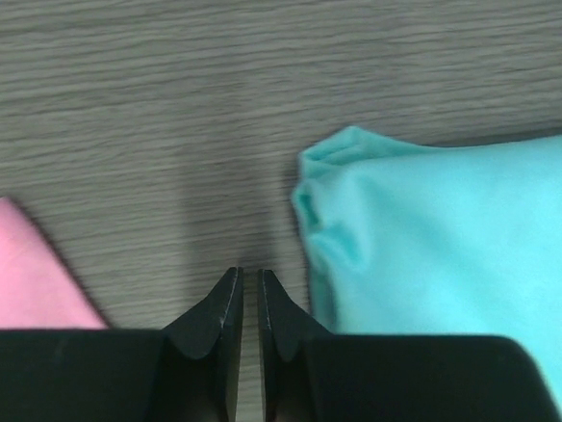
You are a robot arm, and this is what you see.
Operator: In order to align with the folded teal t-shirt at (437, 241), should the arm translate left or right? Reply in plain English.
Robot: Confirmed: right.
